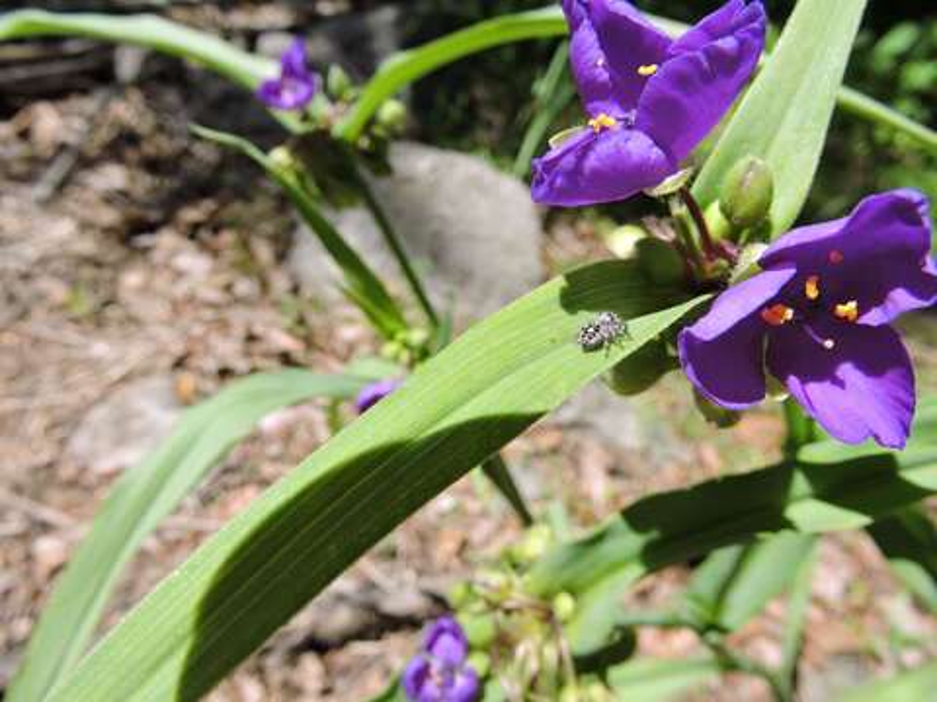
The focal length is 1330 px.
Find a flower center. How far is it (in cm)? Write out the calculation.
Pixel: (813, 309)
Edge pixels: (766, 322), (857, 301)
Size in the image = √((857 - 766)² + (322 - 301)²) = 93 px
Physical size ≈ 1.0 cm
Distance from the camera = focal length × physical size / size in the image = 1330 × 1.0 / 93 = 14.3 cm
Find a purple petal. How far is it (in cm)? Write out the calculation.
Pixel: (850, 381)
Edge pixels: (772, 336), (912, 416)
Size in the image = √((912 - 772)² + (416 - 336)²) = 161 px
Physical size ≈ 1.7 cm
Distance from the camera = focal length × physical size / size in the image = 1330 × 1.7 / 161 = 14.0 cm
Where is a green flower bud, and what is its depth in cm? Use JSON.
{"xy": [748, 194], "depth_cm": 14.5}
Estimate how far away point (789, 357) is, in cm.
14.4
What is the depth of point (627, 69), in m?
0.14
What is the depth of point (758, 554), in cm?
20.6
